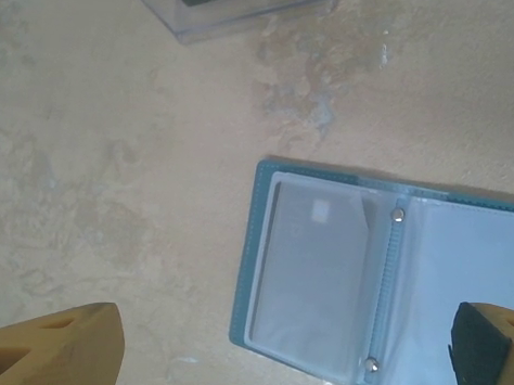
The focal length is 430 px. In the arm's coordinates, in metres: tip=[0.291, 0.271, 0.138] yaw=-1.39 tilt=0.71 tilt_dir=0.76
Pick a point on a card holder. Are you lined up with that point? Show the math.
Card holder: pixel (359, 267)
Going straight down, the gripper lands at: (399, 267)
Error right in the picture ≈ -0.019 m
Error up in the picture ≈ -0.001 m
Picture right, in the arm's axes = (cos(yaw), sin(yaw)) = (cos(-1.39), sin(-1.39)) = (0.180, -0.984)
Picture up, in the arm's axes = (-sin(yaw), cos(yaw)) = (0.984, 0.180)
Move = error right * picture right + error up * picture up = -0.019 * (0.180, -0.984) + (-0.001) * (0.984, 0.180) = (-0.004, 0.019) m
Target = tip + move = (0.291, 0.271) + (-0.004, 0.019) = (0.287, 0.290) m
Distance to move = sqrt((-0.004)^2 + 0.019^2) = 0.019 m
Lined up (within 0.02 m)? 0.019 < 0.02, so yes
